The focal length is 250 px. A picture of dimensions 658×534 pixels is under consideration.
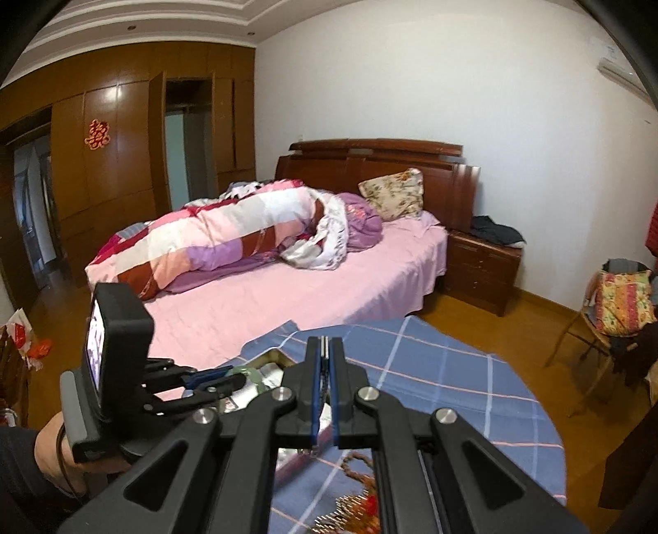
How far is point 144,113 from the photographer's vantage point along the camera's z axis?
66.20 inches

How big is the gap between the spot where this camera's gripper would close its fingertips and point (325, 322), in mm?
623

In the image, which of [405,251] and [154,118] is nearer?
[405,251]

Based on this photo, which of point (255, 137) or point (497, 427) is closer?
point (497, 427)

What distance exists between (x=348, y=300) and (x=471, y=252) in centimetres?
107.1

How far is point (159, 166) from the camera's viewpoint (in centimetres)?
194.5

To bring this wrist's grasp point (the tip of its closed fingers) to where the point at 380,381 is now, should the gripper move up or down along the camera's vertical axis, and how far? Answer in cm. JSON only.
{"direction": "down", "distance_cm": 11.8}

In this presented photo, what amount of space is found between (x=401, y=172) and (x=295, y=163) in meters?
1.204

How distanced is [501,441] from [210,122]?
128.12 inches

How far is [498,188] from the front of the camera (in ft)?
4.656

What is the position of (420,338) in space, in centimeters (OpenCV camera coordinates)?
(18.2, 10.6, 43.0)

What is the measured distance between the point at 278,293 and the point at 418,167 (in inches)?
56.18

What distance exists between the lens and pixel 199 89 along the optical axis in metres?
2.189

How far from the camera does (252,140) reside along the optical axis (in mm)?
2860

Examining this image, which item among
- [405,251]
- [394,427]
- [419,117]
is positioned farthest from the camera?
[419,117]

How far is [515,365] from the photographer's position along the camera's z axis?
1009 mm

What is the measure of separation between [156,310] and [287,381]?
88.5 cm

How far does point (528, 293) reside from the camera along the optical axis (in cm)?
149.1

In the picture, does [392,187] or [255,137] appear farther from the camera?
[255,137]

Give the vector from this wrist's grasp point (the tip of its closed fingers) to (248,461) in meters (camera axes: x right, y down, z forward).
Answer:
(-0.019, 0.009, -0.080)

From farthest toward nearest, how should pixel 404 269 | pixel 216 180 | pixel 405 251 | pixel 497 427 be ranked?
pixel 216 180 → pixel 405 251 → pixel 404 269 → pixel 497 427

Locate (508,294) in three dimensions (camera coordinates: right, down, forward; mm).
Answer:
(1208, 87, 1298)

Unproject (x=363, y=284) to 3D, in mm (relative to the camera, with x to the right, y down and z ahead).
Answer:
(159, 14, 940)

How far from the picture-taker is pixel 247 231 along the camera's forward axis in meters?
0.951

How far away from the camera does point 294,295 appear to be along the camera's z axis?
2.838ft

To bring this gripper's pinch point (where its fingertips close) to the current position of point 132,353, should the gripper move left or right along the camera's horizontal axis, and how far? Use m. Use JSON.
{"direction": "left", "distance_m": 0.096}

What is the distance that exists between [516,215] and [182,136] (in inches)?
154.76
